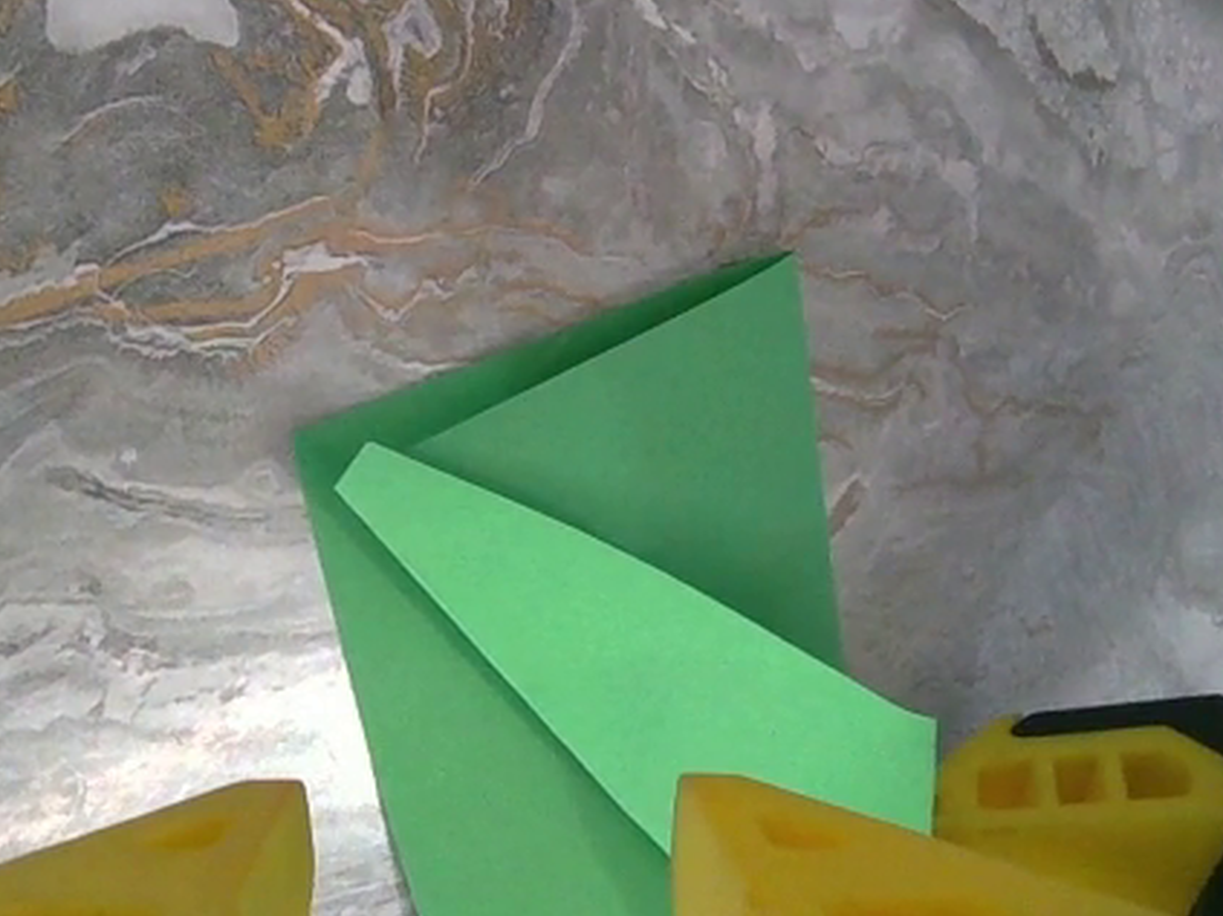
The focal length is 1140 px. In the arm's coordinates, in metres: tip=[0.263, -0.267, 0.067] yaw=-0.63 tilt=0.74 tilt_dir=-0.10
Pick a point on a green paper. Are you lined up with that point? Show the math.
Green paper: at (651, 680)
Where the gripper would land if lowered straight down: (210, 674)
Offset right in the image ~ 0.067 m
Offset up in the image ~ -0.013 m
Image right, in the arm's axes = (cos(yaw), sin(yaw)) = (cos(-0.63), sin(-0.63)) = (0.808, -0.589)
Image up, in the arm's axes = (-sin(yaw), cos(yaw)) = (0.589, 0.808)
Move = offset right * image right + offset up * image up = 0.067 * (0.808, -0.589) + (-0.013) * (0.589, 0.808) = (0.046, -0.050) m
Goal = tip + move = (0.263, -0.267) + (0.046, -0.050) = (0.309, -0.317) m
Distance to move = sqrt(0.046**2 + (-0.050)**2) = 0.068 m
Lined up (within 0.02 m)? 0.068 >= 0.02, so no
